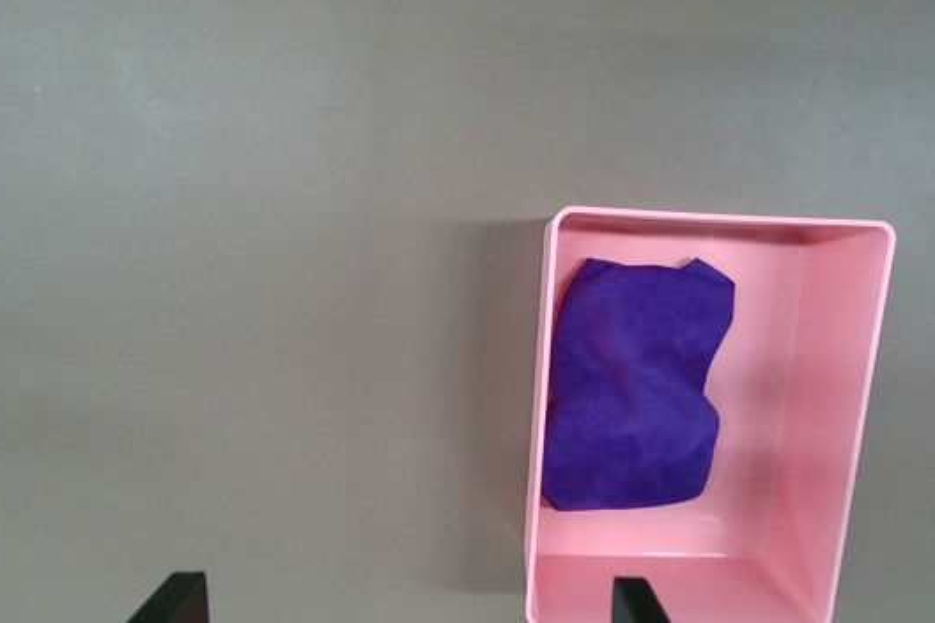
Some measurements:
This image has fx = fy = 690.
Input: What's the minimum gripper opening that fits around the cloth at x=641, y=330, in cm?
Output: Somewhere near 13.0 cm.
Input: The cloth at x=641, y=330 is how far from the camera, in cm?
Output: Roughly 55.8 cm from the viewpoint.
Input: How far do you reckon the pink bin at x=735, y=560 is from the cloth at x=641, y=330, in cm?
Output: They're about 24.5 cm apart.
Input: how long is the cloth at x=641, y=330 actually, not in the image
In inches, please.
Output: Maybe 8.3 in.
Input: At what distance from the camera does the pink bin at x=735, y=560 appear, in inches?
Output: It's about 24.7 in away.
